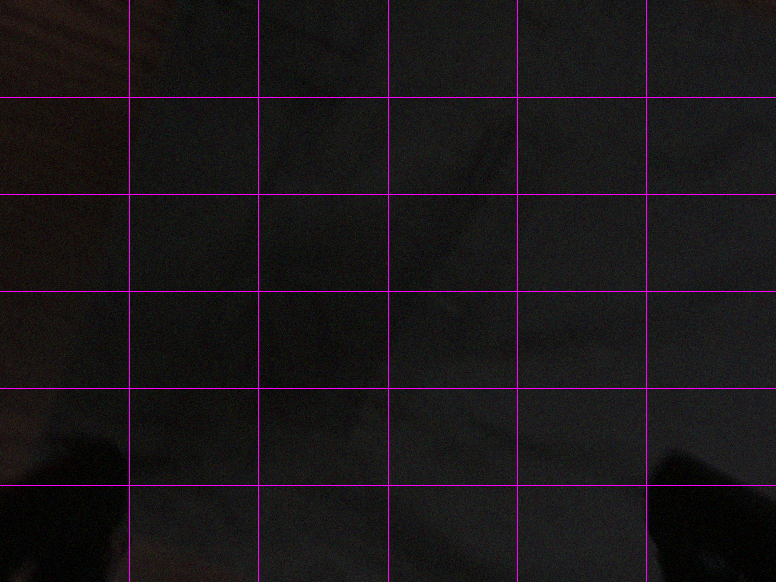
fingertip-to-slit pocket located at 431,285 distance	123 millimetres
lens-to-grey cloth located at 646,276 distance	223 millimetres
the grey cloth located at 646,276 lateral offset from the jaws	right by 103 millimetres
